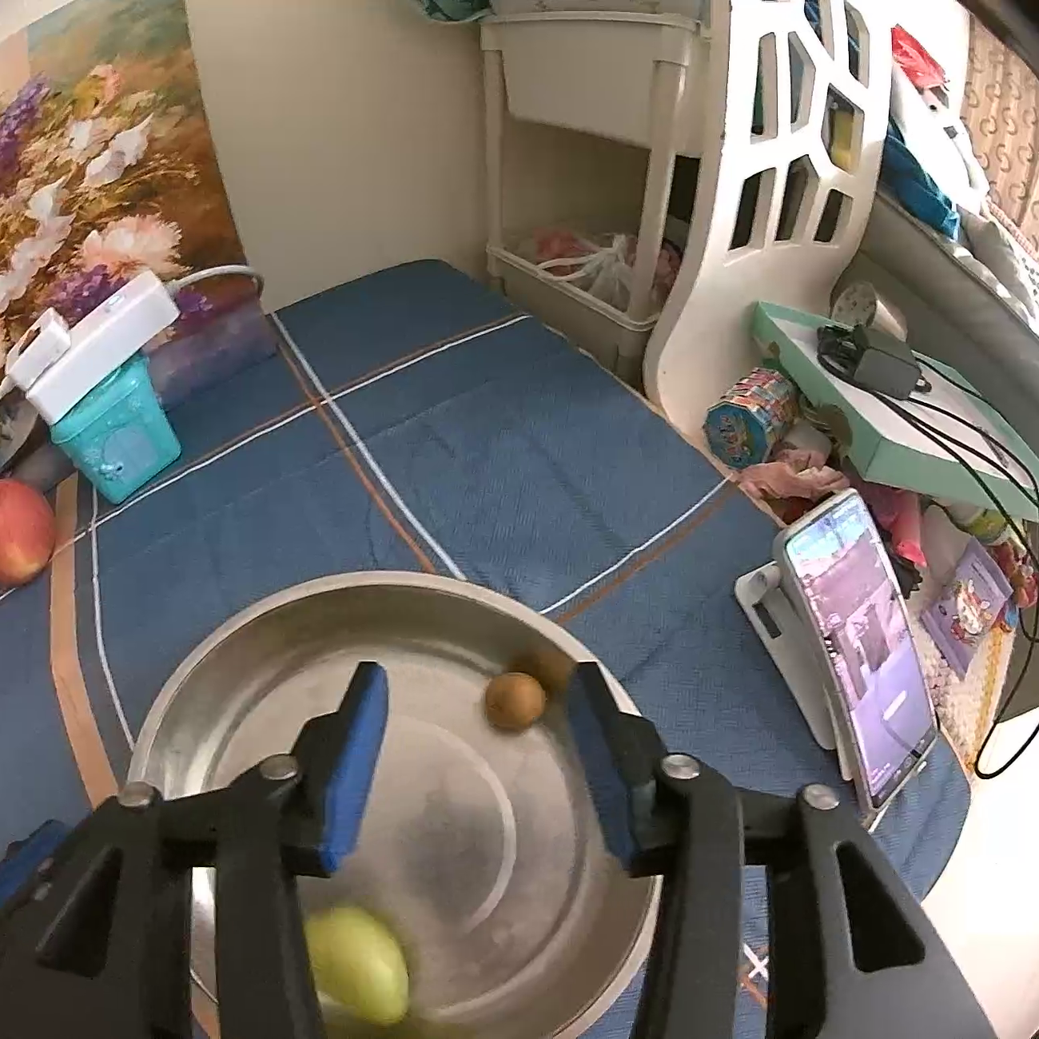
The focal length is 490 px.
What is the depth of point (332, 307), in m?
0.40
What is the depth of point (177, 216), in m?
0.24
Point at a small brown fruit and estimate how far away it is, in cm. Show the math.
Position in the image: (514, 698)
Opposite edges: (484, 701), (546, 701)
Span in the image = 546 − 484 = 62 px
True span ≈ 2.7 cm
Distance from the camera = focal length × true span / span in the image = 490 × 2.7 / 62 = 21.3 cm
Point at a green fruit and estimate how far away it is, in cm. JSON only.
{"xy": [358, 961], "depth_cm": 13.0}
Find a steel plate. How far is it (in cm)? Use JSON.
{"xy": [478, 857], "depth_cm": 18.0}
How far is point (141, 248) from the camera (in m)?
0.24
